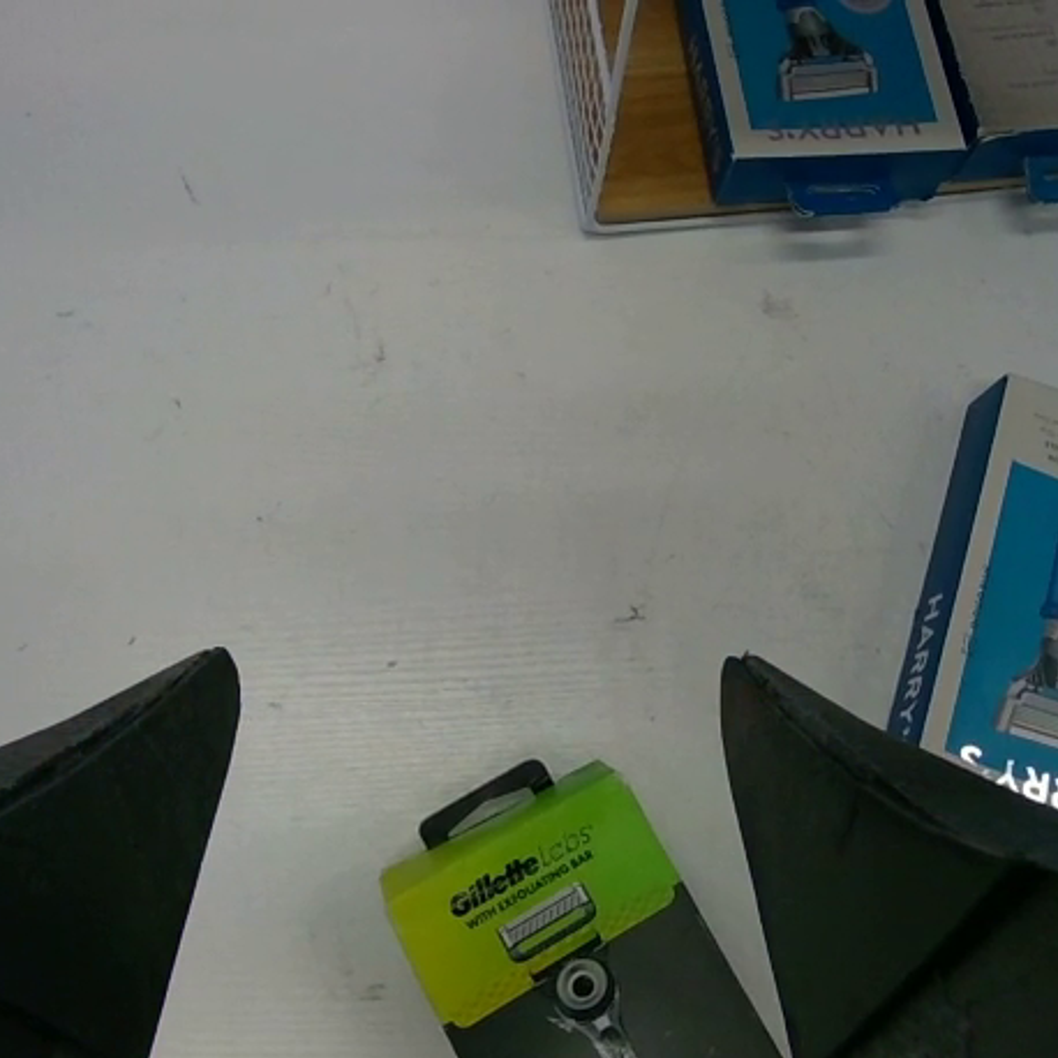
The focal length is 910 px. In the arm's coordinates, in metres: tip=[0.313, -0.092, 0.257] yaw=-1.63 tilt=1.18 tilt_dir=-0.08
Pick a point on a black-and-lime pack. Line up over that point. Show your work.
Black-and-lime pack: at (571, 969)
Where the gripper would land: (479, 774)
Offset right in the picture ~ 0.033 m
Offset up in the picture ~ -0.069 m
Picture right, in the arm's axes = (cos(yaw), sin(yaw)) = (cos(-1.63), sin(-1.63)) = (-0.059, -0.998)
Picture up, in the arm's axes = (-sin(yaw), cos(yaw)) = (0.998, -0.059)
Move = offset right * picture right + offset up * picture up = 0.033 * (-0.059, -0.998) + (-0.069) * (0.998, -0.059) = (-0.071, -0.029) m
New position = tip + move = (0.313, -0.092) + (-0.071, -0.029) = (0.242, -0.121) m
Length of the move = sqrt((-0.071)**2 + (-0.029)**2) = 0.077 m
Lined up already (within 0.02 m)? 0.077 >= 0.02, so no
